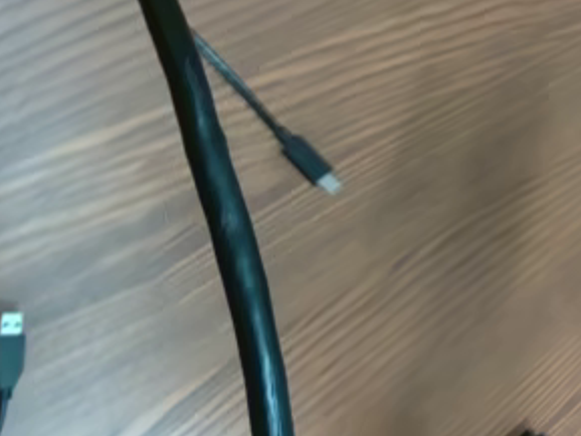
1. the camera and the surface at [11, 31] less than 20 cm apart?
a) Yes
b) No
b
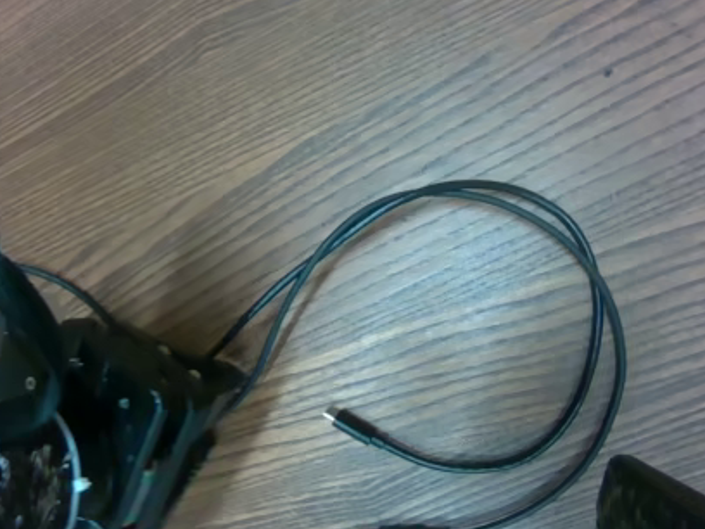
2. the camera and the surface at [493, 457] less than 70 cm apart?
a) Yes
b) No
a
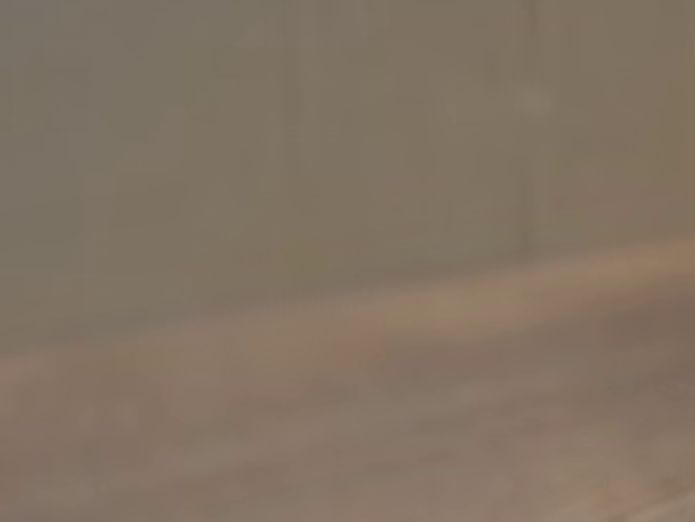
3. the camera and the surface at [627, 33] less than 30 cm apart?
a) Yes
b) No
b
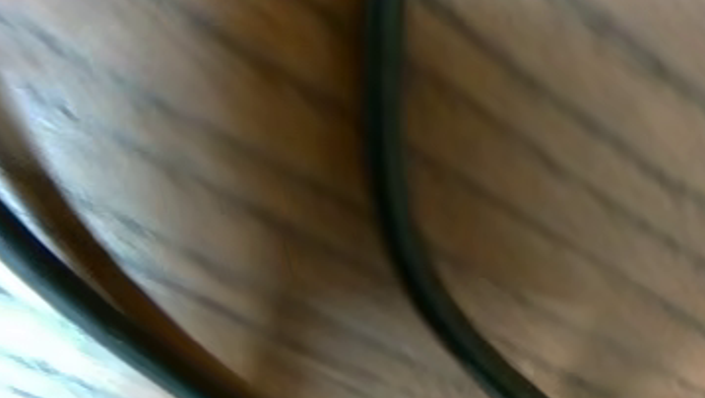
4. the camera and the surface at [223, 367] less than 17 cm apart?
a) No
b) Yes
b
